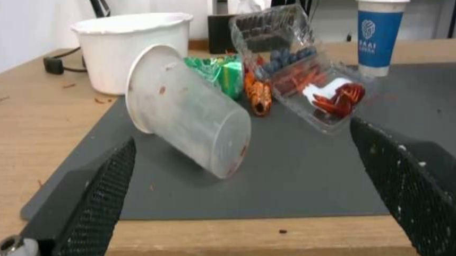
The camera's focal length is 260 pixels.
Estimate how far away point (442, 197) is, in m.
0.069
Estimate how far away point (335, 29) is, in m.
2.678
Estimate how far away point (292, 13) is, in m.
0.512
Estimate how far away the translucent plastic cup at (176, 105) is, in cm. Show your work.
Physical size ≈ 15.2 cm
Edges: (131, 67), (241, 162)
Apparent size = √((241 - 131)² + (162 - 67)²) = 145 px
Depth = focal length · physical size / apparent size = 260 · 15.2 / 145 = 27.3 cm
